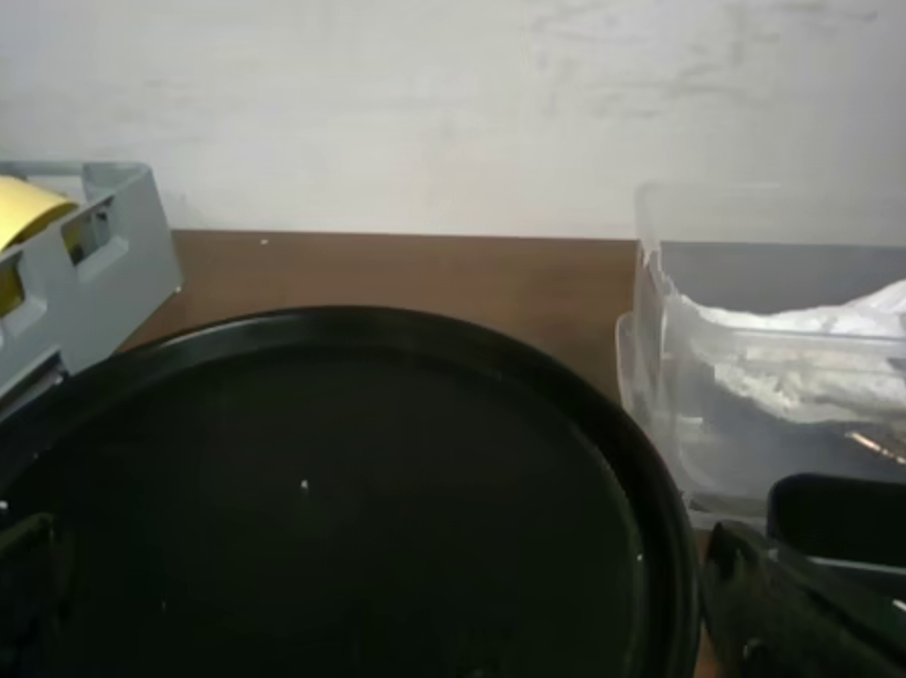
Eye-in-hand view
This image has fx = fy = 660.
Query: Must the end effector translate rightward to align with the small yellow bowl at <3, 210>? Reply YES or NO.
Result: NO
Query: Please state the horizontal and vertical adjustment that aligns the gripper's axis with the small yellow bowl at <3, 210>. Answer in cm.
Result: left 23.6 centimetres / down 4.1 centimetres
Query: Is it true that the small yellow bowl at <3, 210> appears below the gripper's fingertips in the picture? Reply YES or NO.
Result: NO
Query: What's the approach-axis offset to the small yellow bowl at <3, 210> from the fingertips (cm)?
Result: approx. 31.9 centimetres
